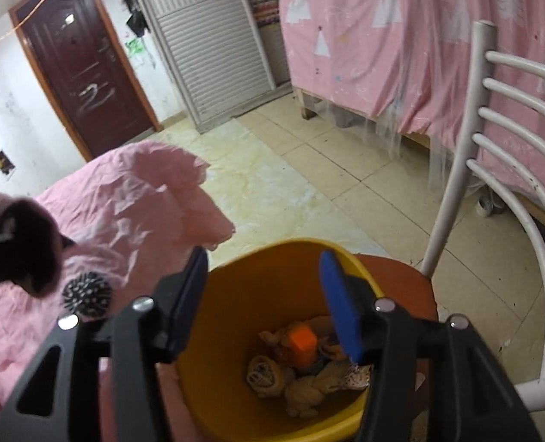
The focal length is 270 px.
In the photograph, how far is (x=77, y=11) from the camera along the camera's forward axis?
1310 mm

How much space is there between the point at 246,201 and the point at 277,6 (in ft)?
5.58

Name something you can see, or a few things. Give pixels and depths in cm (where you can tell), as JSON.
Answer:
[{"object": "white chair", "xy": [478, 87], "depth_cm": 20.3}, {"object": "black-and-white spiky ball", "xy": [87, 294], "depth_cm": 17.4}, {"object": "glove", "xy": [27, 239]}, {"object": "orange block", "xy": [302, 343], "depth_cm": 37.0}, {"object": "yellow bin", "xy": [225, 350], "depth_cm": 34.2}]

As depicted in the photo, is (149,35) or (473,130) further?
(149,35)

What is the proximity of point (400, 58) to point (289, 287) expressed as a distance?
1001 mm

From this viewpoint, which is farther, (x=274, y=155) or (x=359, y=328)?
(x=274, y=155)

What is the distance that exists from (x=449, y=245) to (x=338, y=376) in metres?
0.82

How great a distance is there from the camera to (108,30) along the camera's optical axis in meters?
1.57

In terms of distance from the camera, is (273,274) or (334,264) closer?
(334,264)

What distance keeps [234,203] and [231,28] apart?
4.559 feet

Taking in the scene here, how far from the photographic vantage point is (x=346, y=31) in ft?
3.23

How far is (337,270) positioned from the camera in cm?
10.1

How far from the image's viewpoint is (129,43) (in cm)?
175.5

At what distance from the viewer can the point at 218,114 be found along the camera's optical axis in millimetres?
2034

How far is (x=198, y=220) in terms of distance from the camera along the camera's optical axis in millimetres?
451

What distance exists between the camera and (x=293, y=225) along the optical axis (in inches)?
46.55

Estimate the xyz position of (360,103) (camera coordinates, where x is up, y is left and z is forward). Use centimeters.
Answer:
(57.4, -44.3, 116.7)

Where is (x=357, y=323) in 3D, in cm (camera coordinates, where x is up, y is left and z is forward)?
(-3.2, -2.6, 7.4)
